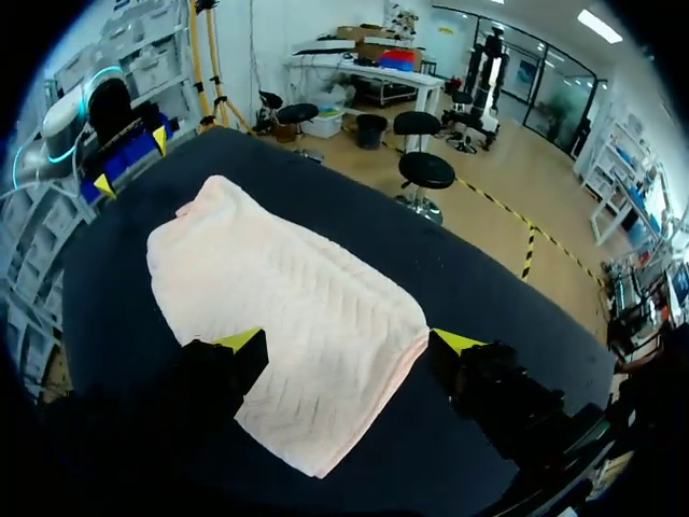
Estimate how far from the lens the spot at <413, 332> is. I need it in m. Number only. -> 0.19
What's the range from the camera to the spot at <403, 109> in m? Number only. -> 2.46
In this photo, does the spot at <226, 86> lie less than 1 m from the point the shot was taken from? (Y/N) -> N
how about the spot at <393, 187>, is it farther than 0.79 m from the camera
(Y/N) -> Y
How far does the spot at <391, 96> lie from the point of view of this shot in m? Number only. -> 2.45
I need to know: is the spot at <309, 185> over 0.5 m from the camera? (Y/N) -> N
Based on this photo, what's the distance between the spot at <391, 96> and the spot at <226, 86> in m? Number only. -> 2.05
Would the spot at <427, 234> be more than 0.2 m from the camera in this shot? (Y/N) -> Y
